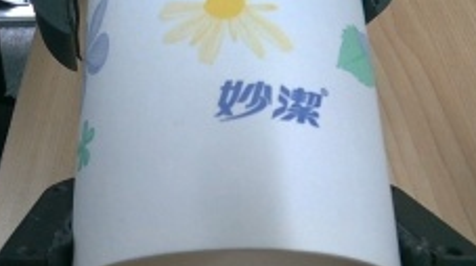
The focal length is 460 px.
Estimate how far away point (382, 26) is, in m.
0.279
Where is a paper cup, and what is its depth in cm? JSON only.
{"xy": [238, 141], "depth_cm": 6.3}
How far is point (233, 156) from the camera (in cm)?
6.3
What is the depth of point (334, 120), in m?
0.068
